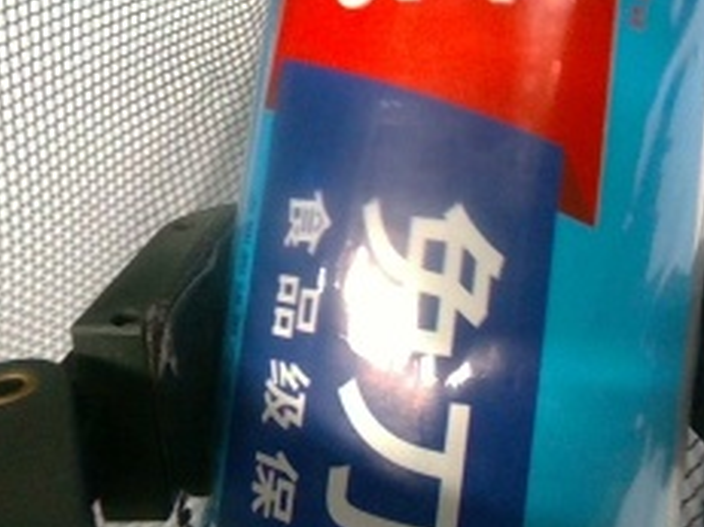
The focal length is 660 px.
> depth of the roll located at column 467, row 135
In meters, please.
Roughly 0.064 meters.
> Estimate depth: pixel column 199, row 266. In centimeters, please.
That's 8.1 centimeters.
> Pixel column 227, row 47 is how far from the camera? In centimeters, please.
About 23.7 centimeters from the camera.
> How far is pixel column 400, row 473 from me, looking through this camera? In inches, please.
It's about 2.6 inches away.
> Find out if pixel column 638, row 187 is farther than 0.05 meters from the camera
yes
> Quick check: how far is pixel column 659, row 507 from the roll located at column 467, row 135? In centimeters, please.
The distance is about 4.5 centimeters.
